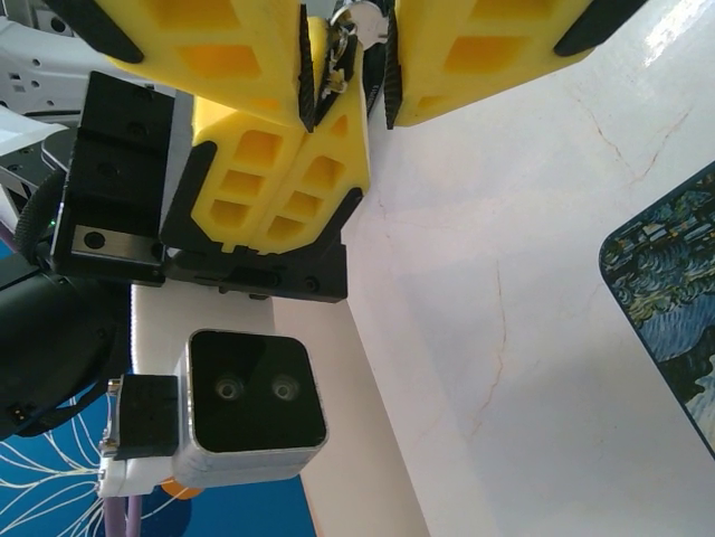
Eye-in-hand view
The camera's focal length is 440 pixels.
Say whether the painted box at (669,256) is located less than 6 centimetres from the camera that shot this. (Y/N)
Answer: N.
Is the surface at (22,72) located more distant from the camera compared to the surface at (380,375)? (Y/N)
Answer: N.
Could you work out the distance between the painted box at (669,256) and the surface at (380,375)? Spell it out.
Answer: Forty-seven centimetres.
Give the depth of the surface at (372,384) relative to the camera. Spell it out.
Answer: Sixty-five centimetres.
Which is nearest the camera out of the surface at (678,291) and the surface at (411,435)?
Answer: The surface at (678,291).
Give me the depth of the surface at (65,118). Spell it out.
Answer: Thirty-six centimetres.
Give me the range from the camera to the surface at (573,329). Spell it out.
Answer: Twenty-nine centimetres.
